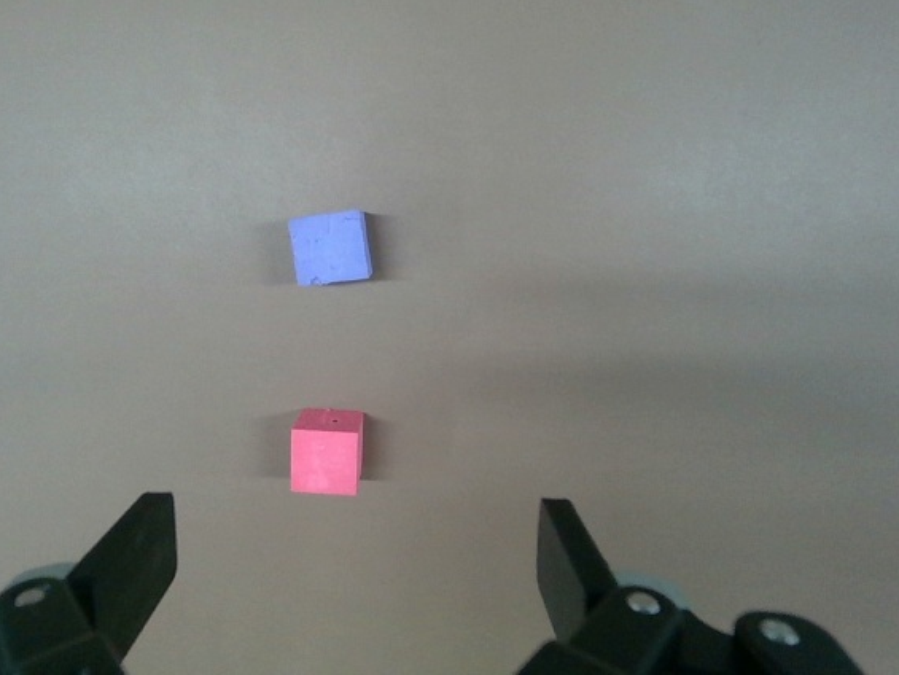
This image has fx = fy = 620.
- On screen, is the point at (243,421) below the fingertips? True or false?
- False
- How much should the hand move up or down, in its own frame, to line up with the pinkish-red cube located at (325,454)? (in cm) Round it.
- Down 11 cm
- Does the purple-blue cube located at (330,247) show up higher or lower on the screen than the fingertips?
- Higher
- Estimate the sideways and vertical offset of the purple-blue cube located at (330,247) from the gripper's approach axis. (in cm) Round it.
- Left 5 cm, up 7 cm
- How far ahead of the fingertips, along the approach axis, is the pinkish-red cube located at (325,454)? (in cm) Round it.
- 38 cm
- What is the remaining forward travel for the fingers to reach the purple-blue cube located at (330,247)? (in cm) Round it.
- 37 cm
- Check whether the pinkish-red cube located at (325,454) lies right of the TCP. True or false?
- False
